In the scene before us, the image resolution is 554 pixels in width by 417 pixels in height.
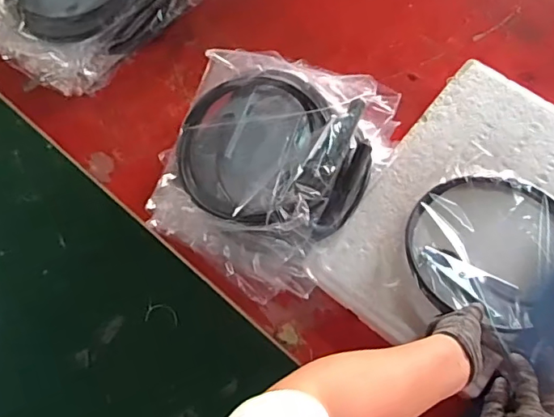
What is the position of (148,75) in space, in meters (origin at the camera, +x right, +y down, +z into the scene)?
(-0.212, -0.226, 0.914)

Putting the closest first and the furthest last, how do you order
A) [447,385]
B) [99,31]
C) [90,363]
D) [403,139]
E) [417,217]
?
[447,385] < [417,217] < [403,139] < [99,31] < [90,363]

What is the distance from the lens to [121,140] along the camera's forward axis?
2.886ft

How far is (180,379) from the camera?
144.5 cm

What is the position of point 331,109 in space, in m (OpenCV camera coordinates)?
(0.080, -0.140, 0.725)

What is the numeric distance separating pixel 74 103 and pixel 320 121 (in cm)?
44.4

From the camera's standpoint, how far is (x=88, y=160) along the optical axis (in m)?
0.87

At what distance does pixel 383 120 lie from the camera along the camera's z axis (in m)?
0.73

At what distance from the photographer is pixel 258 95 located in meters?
0.78

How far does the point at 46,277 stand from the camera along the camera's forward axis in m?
1.56

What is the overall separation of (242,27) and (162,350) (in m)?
0.92

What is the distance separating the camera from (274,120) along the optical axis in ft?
2.45

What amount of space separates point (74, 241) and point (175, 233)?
0.91m

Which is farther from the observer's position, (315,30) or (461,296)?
(315,30)

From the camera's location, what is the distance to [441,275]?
62.5cm

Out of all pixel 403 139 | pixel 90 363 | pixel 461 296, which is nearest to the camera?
pixel 461 296

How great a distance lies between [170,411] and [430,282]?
102.7 cm

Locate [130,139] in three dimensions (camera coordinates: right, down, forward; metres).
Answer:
(-0.230, -0.112, 0.877)

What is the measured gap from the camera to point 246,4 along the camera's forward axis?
0.94 meters

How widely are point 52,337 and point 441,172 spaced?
3.991 ft

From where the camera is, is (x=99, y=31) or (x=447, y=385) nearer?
(x=447, y=385)

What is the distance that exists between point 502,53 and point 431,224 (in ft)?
1.25

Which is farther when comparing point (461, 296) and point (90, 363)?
point (90, 363)
